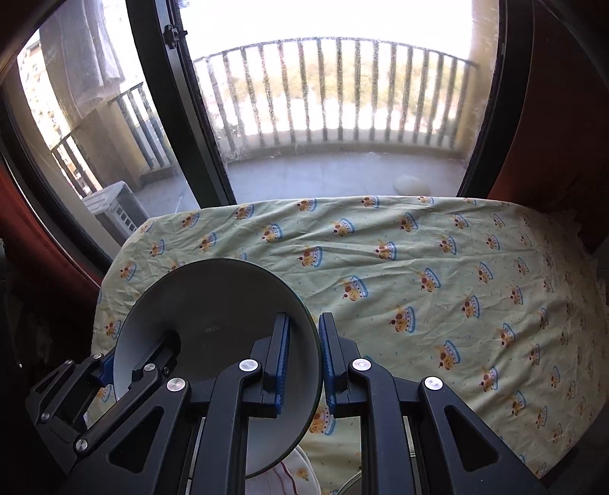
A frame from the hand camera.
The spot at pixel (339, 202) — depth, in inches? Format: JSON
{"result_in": 16.3}
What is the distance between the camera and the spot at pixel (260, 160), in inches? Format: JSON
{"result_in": 22.5}
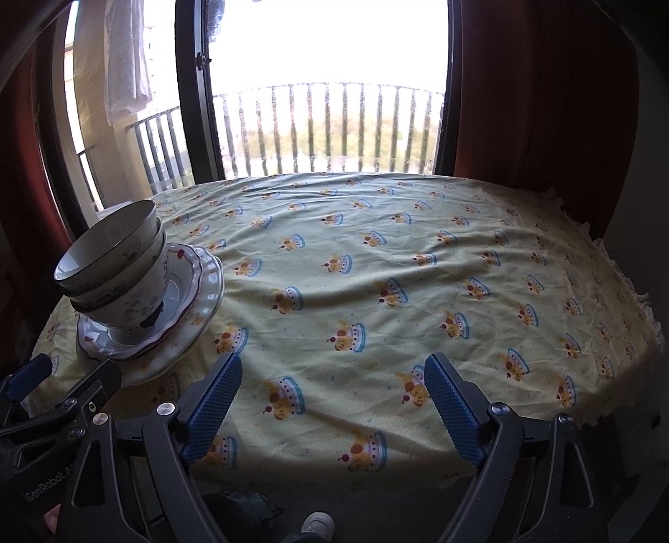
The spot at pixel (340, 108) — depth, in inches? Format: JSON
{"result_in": 25.1}
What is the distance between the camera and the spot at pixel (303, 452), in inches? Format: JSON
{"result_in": 6.6}
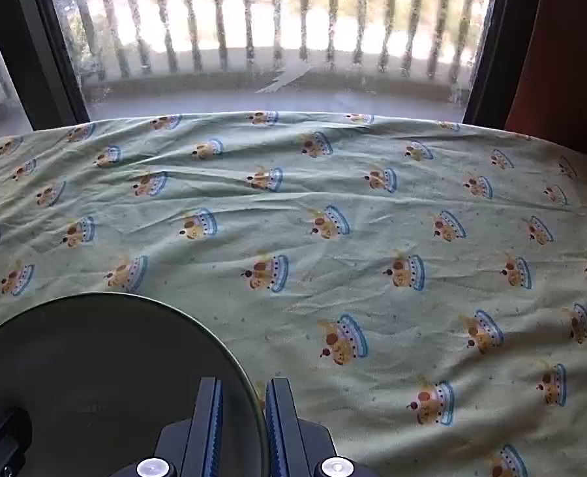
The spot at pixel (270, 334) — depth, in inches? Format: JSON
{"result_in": 11.3}
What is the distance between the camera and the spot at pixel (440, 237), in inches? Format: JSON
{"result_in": 14.2}
